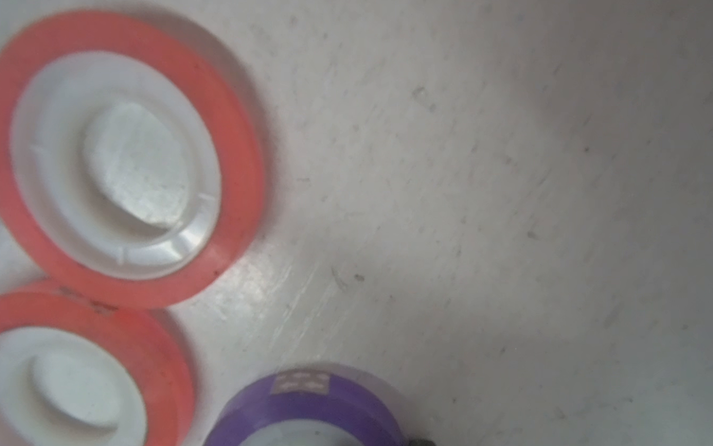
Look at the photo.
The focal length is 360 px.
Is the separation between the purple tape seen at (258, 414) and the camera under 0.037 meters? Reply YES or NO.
NO
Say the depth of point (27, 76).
0.067 meters
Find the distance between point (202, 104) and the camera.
0.068 meters
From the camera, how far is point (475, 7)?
0.073 meters
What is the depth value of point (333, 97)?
0.074 meters
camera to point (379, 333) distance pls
0.085 meters
